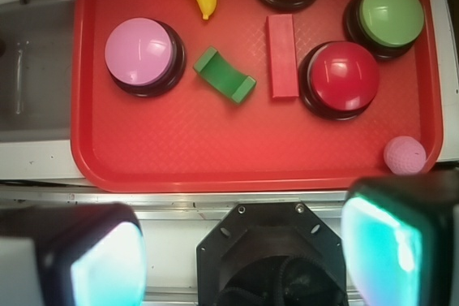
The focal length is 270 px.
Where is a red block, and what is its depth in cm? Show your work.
Position in the image: (283, 55)
Edges: (280, 15), (285, 97)
Span in pixels = √((285 − 280)² + (97 − 15)²) = 82 px
Real span ≈ 9.0 cm
Depth = focal length × real span ÷ span in pixels = 270 × 9.0 ÷ 82 = 29.6 cm
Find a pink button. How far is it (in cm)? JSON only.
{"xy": [142, 53], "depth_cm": 26.5}
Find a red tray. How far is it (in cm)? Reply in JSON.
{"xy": [243, 161], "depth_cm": 29.2}
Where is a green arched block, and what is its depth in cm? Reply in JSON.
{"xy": [225, 74], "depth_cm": 28.2}
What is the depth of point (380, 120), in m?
0.295
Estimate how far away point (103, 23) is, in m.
0.302
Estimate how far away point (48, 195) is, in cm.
29.7
